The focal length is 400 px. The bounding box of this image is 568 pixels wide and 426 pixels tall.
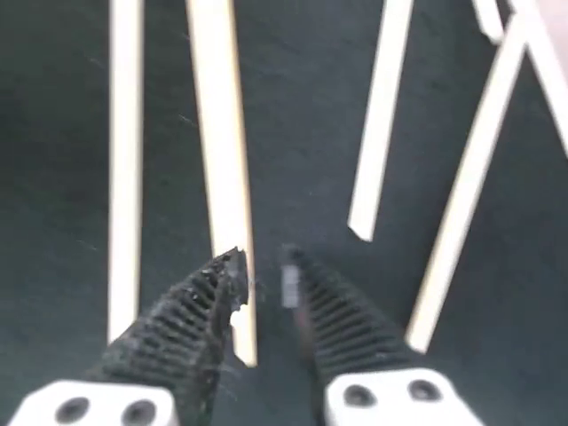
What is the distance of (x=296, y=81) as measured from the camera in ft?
0.498

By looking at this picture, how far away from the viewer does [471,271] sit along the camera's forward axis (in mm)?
177

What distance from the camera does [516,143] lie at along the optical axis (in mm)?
172

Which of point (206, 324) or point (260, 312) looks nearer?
point (206, 324)

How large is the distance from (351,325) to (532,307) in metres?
0.134

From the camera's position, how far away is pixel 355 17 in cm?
15.2

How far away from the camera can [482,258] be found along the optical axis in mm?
177

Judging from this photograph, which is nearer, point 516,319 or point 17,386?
point 17,386

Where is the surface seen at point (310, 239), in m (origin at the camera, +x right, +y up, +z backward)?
(0.012, -0.013, -0.161)

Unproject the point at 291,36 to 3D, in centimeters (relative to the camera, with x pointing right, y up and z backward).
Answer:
(0.5, 6.3, -14.9)

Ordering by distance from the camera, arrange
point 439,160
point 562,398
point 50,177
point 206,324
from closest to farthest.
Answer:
1. point 206,324
2. point 50,177
3. point 439,160
4. point 562,398

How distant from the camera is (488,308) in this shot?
7.12 inches

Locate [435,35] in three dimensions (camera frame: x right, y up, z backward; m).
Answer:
(0.061, 0.067, -0.159)

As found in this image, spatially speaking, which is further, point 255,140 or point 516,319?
point 516,319

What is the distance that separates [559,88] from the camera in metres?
0.168

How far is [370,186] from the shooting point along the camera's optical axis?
16.2 cm

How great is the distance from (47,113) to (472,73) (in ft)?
0.528

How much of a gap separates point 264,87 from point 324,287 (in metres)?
0.080

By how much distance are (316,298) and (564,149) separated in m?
0.144

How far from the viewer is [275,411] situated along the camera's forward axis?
16.8cm

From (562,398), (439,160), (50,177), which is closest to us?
(50,177)

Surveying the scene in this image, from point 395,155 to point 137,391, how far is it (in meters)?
0.127

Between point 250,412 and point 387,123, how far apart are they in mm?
129
